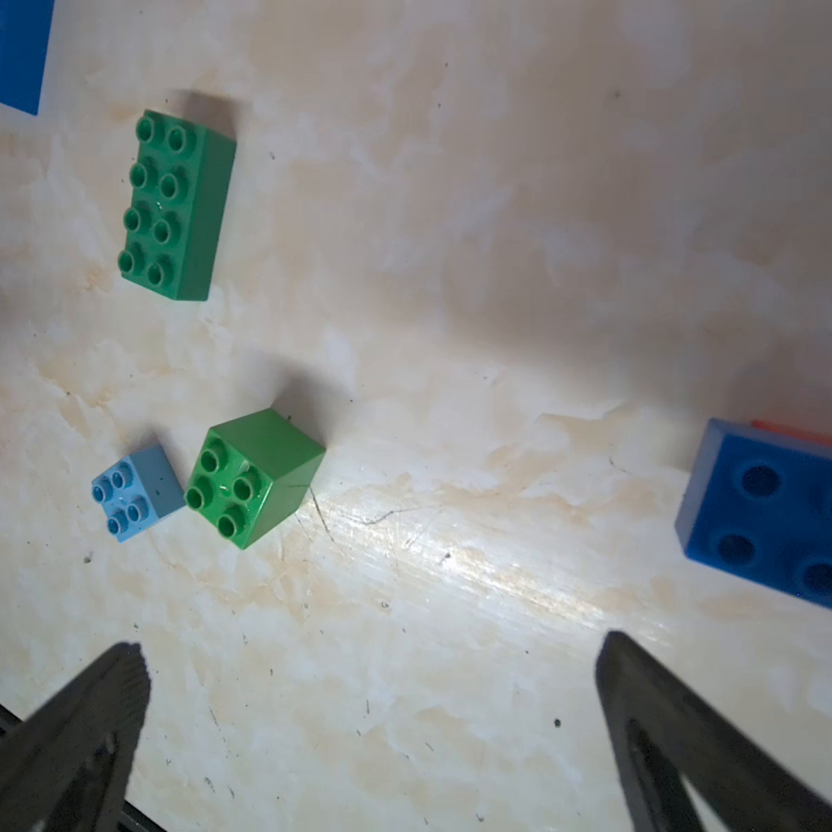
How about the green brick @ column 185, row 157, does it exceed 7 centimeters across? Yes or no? no
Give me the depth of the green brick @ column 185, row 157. Roughly 17.9 centimeters.
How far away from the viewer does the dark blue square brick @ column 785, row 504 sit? Roughly 10.7 centimeters.
